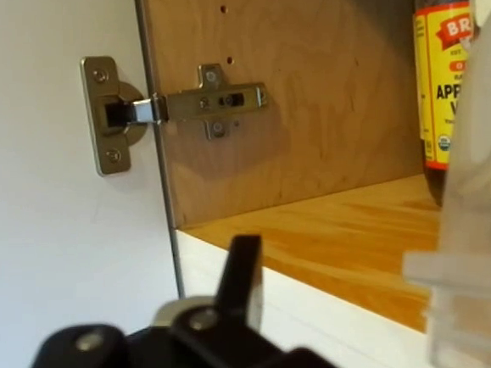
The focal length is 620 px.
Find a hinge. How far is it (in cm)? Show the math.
Pixel: (124, 111)
Opposite edges: (89, 117), (265, 90)
Size in the image = √((265 − 89)² + (117 − 90)²) = 178 px
Physical size ≈ 11.1 cm
Distance from the camera = focal length × physical size ÷ size in the image = 620 × 11.1 ÷ 178 = 38.7 cm
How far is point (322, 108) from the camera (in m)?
0.441
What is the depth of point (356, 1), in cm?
44.9
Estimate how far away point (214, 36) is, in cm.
39.2
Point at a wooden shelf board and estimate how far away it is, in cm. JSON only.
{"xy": [338, 236], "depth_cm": 33.2}
